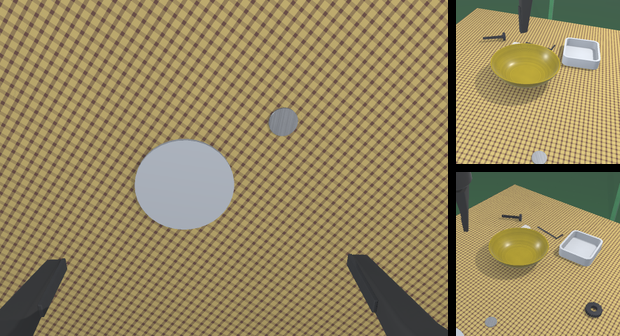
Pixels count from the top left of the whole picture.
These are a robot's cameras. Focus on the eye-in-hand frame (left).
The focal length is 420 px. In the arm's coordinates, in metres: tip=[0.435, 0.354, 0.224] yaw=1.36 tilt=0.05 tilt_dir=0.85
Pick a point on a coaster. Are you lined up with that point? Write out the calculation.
Coaster: at (184, 184)
Spot straight below the gripper: (191, 102)
Gap right in the image ≈ -0.010 m
Gap up in the image ≈ -0.075 m
Image right, in the arm's axes = (cos(yaw), sin(yaw)) = (cos(1.36), sin(1.36)) = (0.209, 0.978)
Image up, in the arm's axes = (-sin(yaw), cos(yaw)) = (-0.978, 0.209)
Move = gap right * image right + gap up * image up = -0.010 * (0.209, 0.978) + (-0.075) * (-0.978, 0.209) = (0.071, -0.025) m
Goal = tip + move = (0.435, 0.354) + (0.071, -0.025) = (0.506, 0.329) m
Distance to move = sqrt(0.071^2 + (-0.025)^2) = 0.075 m
Lined up (within 0.02 m)? 0.075 >= 0.02, so no
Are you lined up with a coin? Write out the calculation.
Coin: at (283, 122)
Spot straight below the gripper: (191, 102)
Gap right in the image ≈ 0.079 m
Gap up in the image ≈ -0.019 m
Image right, in the arm's axes = (cos(yaw), sin(yaw)) = (cos(1.36), sin(1.36)) = (0.209, 0.978)
Image up, in the arm's axes = (-sin(yaw), cos(yaw)) = (-0.978, 0.209)
Move = gap right * image right + gap up * image up = 0.079 * (0.209, 0.978) + (-0.019) * (-0.978, 0.209) = (0.035, 0.073) m
Goal = tip + move = (0.435, 0.354) + (0.035, 0.073) = (0.470, 0.427) m
Distance to move = sqrt(0.035^2 + 0.073^2) = 0.081 m
Lined up (within 0.02 m)? 0.081 >= 0.02, so no
